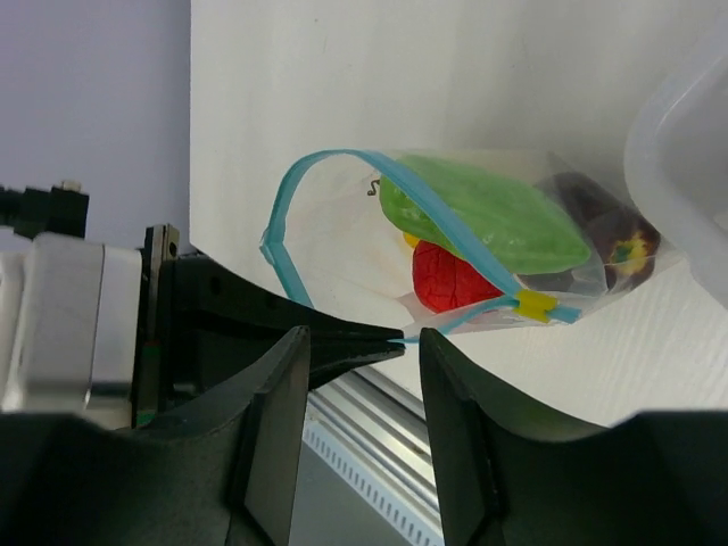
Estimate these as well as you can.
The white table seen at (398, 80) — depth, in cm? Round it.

40

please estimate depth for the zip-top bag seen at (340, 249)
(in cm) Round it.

49

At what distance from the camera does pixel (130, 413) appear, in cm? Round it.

15

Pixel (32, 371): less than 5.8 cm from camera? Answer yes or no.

No

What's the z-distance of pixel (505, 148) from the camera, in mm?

339

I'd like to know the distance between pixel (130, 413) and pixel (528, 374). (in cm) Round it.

29

